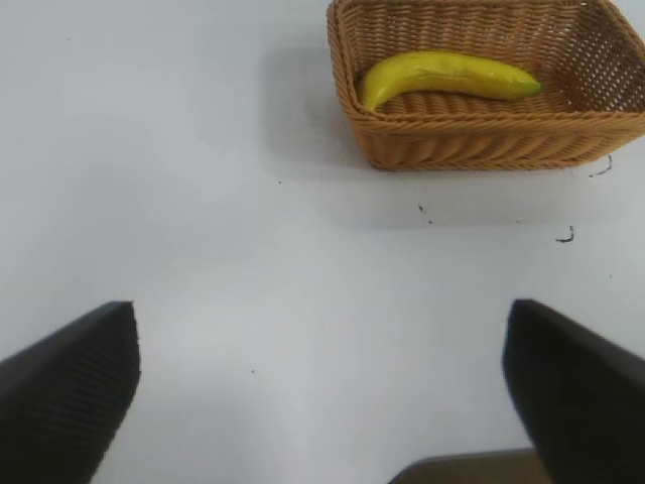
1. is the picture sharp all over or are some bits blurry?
the dark shapes at the lower corners look blurry, while the rest is fairly clear.
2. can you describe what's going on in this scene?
a brown woven basket with a yellow banana in it sits at the top right of a pale, mostly empty surface. there are a few small dark marks or scraps near the basket. two dark gripper fingers poke in from the lower left and right, and part of something brownish shows at the bottom edge.
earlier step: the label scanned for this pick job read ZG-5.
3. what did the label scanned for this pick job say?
it said ZG-5
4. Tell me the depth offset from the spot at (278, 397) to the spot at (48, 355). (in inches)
-8.9
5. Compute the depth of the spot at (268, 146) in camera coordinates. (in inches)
17.5
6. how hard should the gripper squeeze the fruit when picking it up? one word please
gently
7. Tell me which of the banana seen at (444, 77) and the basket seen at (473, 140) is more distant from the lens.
banana
